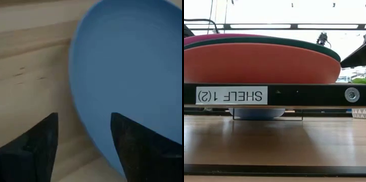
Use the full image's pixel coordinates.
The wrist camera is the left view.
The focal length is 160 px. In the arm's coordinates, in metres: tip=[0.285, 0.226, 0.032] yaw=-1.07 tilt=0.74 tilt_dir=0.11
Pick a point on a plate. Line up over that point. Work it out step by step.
Plate: at (146, 71)
Where the gripper would land: (72, 125)
Error right in the image ≈ 0.086 m
Error up in the image ≈ 0.063 m
Image right, in the arm's axes = (cos(yaw), sin(yaw)) = (cos(-1.07), sin(-1.07)) = (0.480, -0.877)
Image up, in the arm's axes = (-sin(yaw), cos(yaw)) = (0.877, 0.480)
Move = error right × image right + error up × image up = 0.086 × (0.480, -0.877) + 0.063 × (0.877, 0.480) = (0.097, -0.045) m
Target = tip + move = (0.285, 0.226) + (0.097, -0.045) = (0.382, 0.181) m
Length of the move = √(0.097² + (-0.045)²) = 0.107 m
Lined up before moving (within 0.02 m)? 0.107 ≥ 0.02, so no
